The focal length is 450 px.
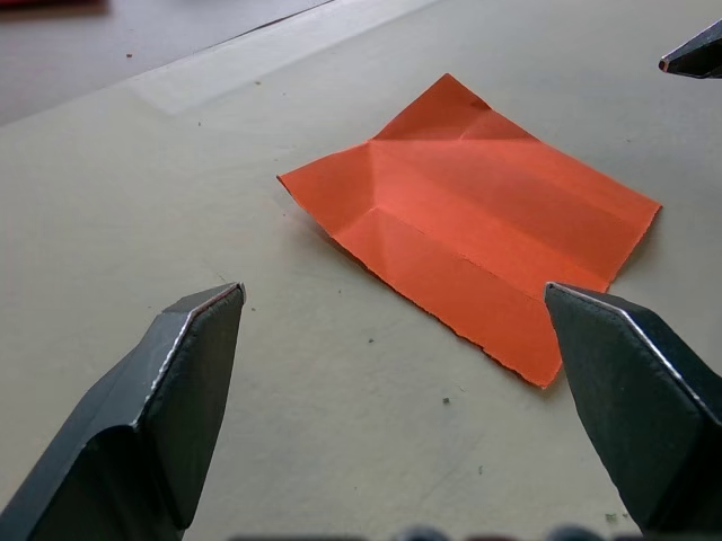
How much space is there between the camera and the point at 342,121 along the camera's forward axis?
0.756ft

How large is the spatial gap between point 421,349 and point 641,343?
0.318 ft

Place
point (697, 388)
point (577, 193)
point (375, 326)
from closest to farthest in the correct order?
point (697, 388) → point (375, 326) → point (577, 193)

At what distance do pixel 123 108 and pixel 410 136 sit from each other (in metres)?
0.15

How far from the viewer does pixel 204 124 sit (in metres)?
0.23

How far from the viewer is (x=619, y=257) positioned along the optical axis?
187 mm

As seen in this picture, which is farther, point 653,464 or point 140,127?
point 140,127

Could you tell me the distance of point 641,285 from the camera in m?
0.18

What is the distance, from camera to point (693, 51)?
18.7 cm

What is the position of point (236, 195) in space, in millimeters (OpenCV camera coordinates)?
(-56, -33, 201)

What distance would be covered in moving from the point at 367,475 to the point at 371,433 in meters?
0.01

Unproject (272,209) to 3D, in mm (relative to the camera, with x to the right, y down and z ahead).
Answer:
(-39, -26, 196)

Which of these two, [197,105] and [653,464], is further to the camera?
[197,105]

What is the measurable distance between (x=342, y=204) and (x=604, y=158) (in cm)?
13.6

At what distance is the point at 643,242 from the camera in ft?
0.63

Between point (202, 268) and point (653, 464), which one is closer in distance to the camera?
point (653, 464)

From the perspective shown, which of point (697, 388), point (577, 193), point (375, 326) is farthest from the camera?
point (577, 193)

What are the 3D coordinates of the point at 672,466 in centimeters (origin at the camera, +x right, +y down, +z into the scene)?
(4.4, 2.8, 6.1)

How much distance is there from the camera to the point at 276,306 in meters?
0.17

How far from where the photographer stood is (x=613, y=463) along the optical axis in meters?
0.08

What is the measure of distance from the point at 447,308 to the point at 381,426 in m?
0.05

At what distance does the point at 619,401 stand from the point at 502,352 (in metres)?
0.09

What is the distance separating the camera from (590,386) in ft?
0.27
